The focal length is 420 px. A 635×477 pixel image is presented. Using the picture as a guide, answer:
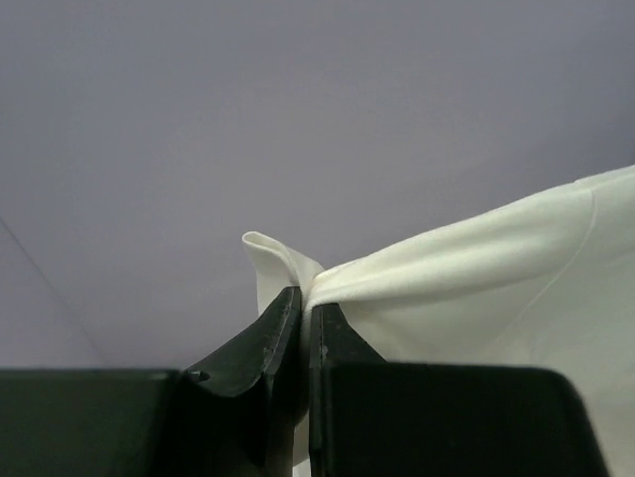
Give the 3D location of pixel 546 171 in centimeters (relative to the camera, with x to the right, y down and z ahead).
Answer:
(46.2, -13.5, 84.4)

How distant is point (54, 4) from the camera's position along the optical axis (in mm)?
465

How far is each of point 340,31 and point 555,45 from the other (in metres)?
0.37

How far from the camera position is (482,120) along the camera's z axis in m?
0.72

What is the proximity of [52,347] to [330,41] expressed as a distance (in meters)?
0.60

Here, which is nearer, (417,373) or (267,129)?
(417,373)

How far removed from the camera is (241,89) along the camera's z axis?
0.57 meters

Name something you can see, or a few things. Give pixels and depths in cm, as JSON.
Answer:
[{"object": "pinched cloth", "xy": [302, 278], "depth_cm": 14.1}]

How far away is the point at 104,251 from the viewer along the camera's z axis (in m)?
0.66

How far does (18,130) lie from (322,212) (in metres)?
0.45

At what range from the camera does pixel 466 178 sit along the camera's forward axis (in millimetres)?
790

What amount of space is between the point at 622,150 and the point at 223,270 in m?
0.85

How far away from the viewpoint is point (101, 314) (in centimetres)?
72.9

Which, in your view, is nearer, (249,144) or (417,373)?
(417,373)

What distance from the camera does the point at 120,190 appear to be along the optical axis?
1.998ft

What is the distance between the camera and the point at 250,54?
552mm

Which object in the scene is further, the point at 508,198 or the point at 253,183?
the point at 508,198

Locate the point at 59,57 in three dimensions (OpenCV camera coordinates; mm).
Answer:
(-302, -211, 494)
